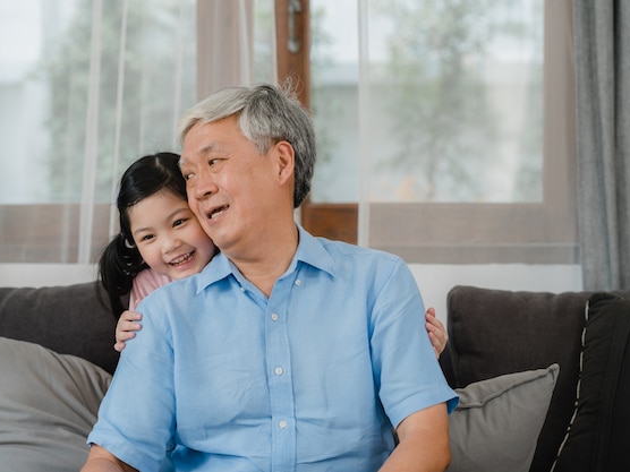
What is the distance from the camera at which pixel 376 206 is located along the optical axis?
264 cm

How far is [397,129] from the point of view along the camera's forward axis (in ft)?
8.77

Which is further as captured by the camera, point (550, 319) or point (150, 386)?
point (550, 319)

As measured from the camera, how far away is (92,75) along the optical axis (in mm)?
2653

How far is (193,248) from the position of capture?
1.96 m

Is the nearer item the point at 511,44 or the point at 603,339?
the point at 603,339

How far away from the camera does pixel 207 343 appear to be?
1.64 meters

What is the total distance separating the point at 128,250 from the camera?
2.15 meters

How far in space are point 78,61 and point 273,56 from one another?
625 mm

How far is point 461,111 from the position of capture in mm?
2674

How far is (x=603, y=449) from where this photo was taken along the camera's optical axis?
2.03 meters

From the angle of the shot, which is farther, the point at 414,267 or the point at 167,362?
the point at 414,267

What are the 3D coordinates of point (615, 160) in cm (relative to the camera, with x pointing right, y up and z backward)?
(90, 23, -257)

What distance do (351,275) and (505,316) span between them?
702 mm

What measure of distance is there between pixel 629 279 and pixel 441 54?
0.88m

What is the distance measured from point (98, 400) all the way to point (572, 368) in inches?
46.2

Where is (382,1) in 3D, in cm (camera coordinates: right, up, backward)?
(21, 72, -264)

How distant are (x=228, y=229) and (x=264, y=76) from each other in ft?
3.72

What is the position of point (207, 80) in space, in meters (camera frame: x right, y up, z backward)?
(-0.33, 0.48, -2.64)

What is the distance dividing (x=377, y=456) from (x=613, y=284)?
1.19 metres

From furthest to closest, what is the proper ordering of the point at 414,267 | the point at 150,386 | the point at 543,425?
the point at 414,267
the point at 543,425
the point at 150,386

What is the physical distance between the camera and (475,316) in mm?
2254

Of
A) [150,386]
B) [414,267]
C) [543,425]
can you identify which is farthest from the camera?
[414,267]
